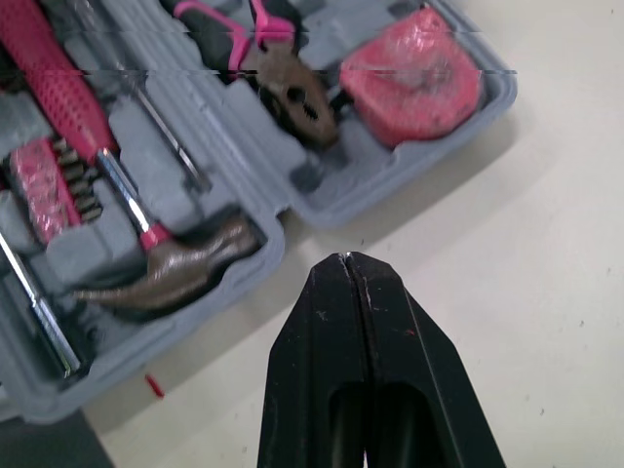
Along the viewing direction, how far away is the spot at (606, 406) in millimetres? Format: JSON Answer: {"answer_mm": 147}
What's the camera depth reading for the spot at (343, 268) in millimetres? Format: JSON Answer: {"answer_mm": 83}
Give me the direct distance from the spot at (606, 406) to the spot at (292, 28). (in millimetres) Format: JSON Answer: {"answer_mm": 212}
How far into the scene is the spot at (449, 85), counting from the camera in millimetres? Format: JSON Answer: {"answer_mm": 165}
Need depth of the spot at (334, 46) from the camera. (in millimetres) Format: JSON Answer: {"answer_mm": 179}
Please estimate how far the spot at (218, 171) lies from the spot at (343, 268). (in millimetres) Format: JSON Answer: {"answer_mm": 101}
